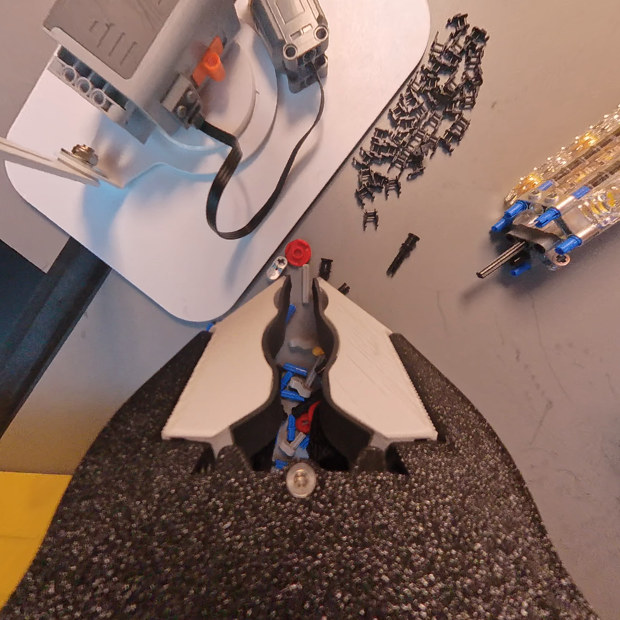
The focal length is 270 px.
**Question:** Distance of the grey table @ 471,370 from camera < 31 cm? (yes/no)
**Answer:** Yes.

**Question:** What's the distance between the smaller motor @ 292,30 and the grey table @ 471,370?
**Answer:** About 20.6 cm.

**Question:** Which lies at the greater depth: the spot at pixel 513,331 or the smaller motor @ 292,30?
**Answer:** The spot at pixel 513,331.

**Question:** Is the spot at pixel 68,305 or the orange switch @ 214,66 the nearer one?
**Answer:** The orange switch @ 214,66.

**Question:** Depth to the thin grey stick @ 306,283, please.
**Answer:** About 16.6 cm.

